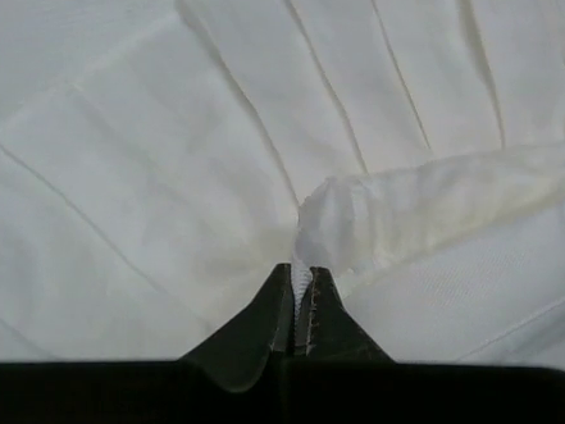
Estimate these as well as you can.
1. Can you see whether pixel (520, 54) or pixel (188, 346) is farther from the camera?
pixel (520, 54)
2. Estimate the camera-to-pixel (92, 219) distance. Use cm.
27.3 centimetres
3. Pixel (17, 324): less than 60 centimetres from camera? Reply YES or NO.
YES
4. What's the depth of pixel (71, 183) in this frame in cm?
27.3 centimetres
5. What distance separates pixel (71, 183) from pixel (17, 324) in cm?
7.6 centimetres
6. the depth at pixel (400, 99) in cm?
30.4 centimetres
